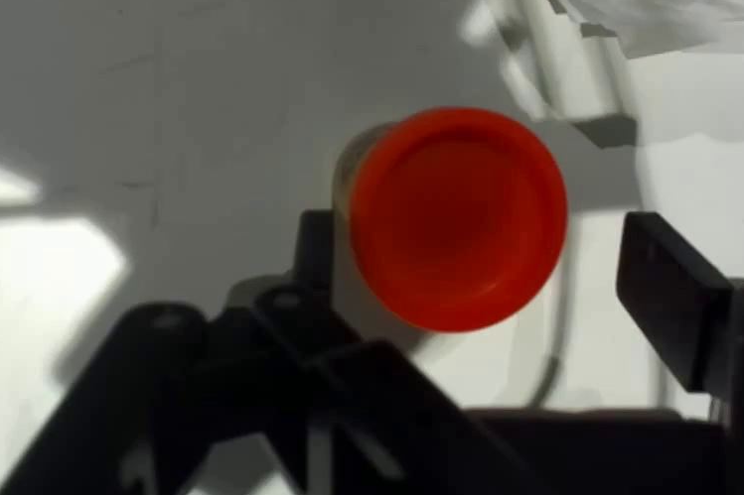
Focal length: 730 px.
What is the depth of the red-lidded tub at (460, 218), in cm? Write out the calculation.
Physical size ≈ 5.1 cm
Opposite edges: (446, 107), (456, 332)
Size in the image = √((456 − 446)² + (332 − 107)²) = 225 px
Distance = focal length × physical size ÷ size in the image = 730 × 5.1 ÷ 225 = 16.5 cm
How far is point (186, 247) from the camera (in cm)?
20.3
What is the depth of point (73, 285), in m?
0.198
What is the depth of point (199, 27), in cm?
19.7
